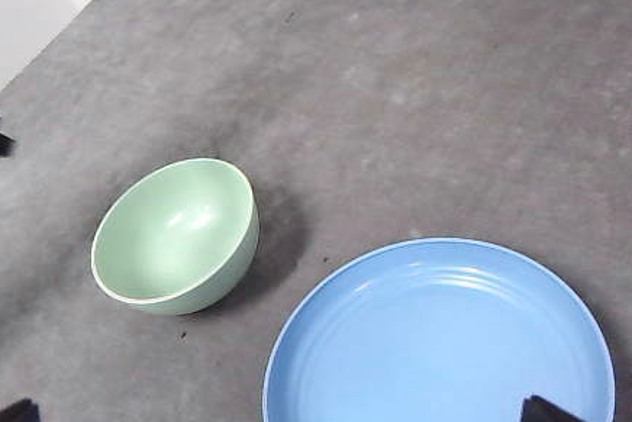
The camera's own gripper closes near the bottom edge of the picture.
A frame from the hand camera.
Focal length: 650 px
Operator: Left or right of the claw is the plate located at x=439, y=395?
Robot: From what I can see, right.
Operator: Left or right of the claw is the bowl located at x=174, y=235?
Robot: From what I can see, left.
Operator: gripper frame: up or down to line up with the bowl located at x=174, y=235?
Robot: For pointing at the bowl located at x=174, y=235, the required vertical shift in the gripper's frame is down.
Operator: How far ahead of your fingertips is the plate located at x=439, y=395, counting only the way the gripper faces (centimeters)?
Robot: Approx. 23 cm.
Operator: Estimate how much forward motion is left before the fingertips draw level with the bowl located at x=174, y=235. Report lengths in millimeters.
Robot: 422 mm.
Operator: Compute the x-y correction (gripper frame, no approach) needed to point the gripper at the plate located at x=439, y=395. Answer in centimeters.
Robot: Move 10 cm to the right and 14 cm down.
